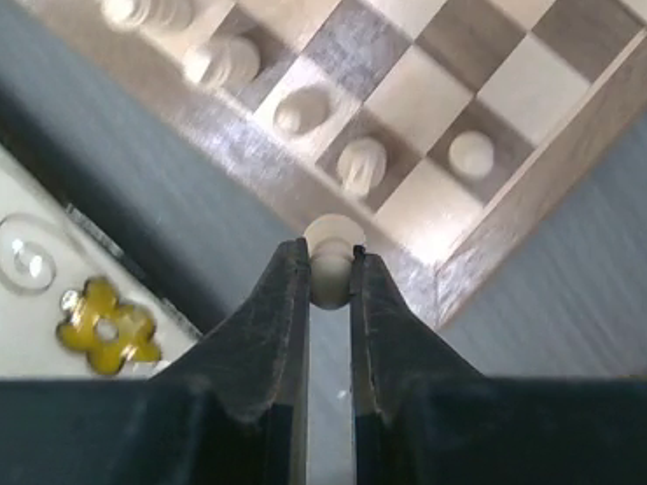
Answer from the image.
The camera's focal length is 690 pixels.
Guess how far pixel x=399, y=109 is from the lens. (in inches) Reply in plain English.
The distance between the lens and pixel x=399, y=109 is 10.1in.

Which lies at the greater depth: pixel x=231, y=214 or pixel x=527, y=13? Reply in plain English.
Depth comparison of pixel x=231, y=214 and pixel x=527, y=13: the farther is pixel x=231, y=214.

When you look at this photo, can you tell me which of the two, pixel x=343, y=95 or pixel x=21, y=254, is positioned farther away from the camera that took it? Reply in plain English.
Between pixel x=343, y=95 and pixel x=21, y=254, the object deeper in the scene is pixel x=21, y=254.

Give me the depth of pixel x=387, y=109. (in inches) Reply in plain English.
Seen from the camera, pixel x=387, y=109 lies at a depth of 10.1in.

